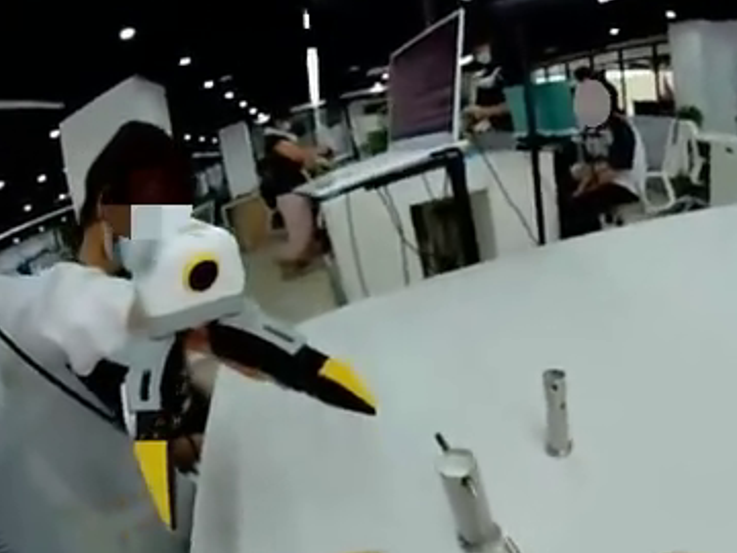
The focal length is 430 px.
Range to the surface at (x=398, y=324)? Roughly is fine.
About 52cm.
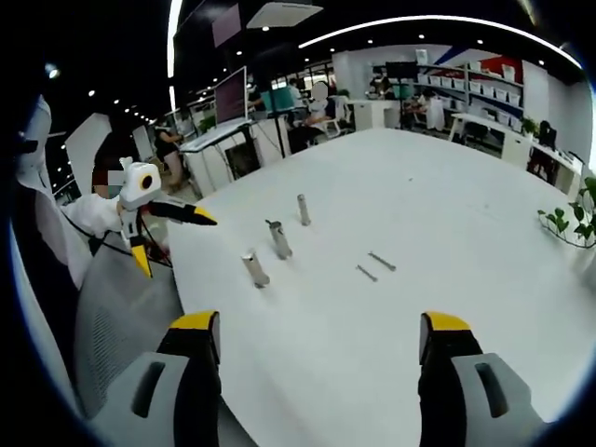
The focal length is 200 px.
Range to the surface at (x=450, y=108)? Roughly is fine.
About 323cm.
